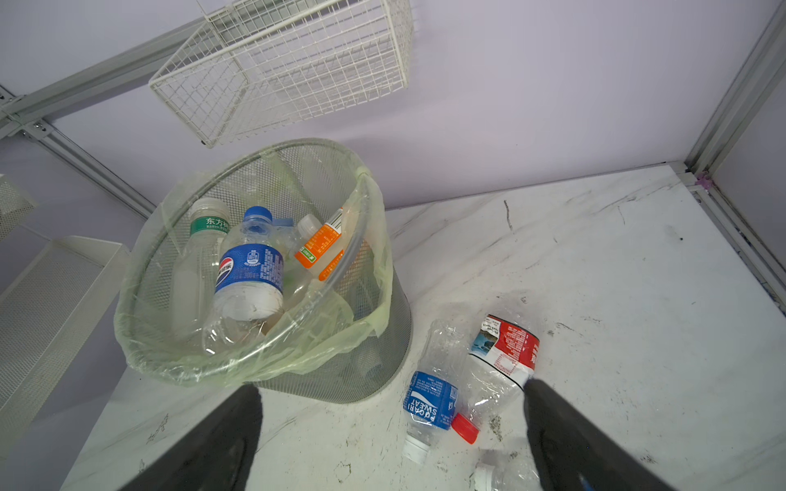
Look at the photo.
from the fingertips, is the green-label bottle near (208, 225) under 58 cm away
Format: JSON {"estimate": true}
